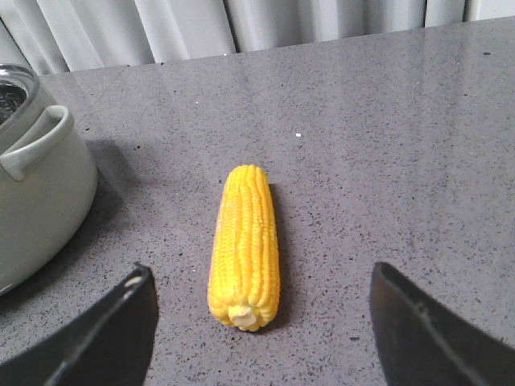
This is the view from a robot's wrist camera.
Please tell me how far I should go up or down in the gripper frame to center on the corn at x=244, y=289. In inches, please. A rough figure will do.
3 inches down

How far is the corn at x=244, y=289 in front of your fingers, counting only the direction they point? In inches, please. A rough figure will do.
5 inches

